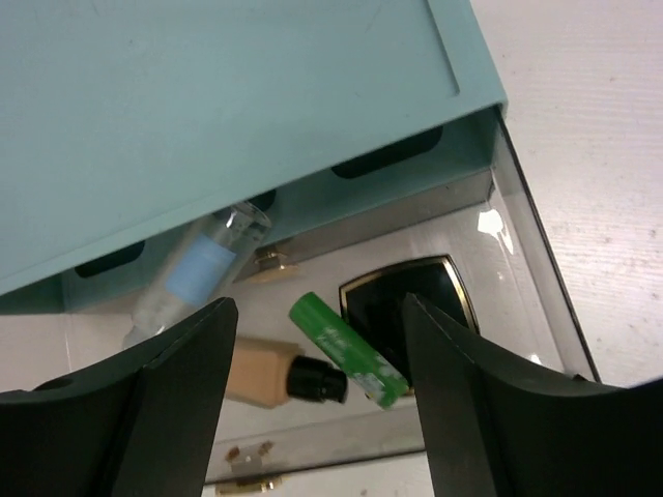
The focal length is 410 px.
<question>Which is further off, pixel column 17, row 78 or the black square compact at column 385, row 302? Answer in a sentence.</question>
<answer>Of pixel column 17, row 78 and the black square compact at column 385, row 302, the one sitting further away is pixel column 17, row 78.</answer>
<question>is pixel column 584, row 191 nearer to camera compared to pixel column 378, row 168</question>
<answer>No.</answer>
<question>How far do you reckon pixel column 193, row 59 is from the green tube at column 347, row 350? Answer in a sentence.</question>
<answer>Between pixel column 193, row 59 and the green tube at column 347, row 350, the distance is 7 inches.</answer>
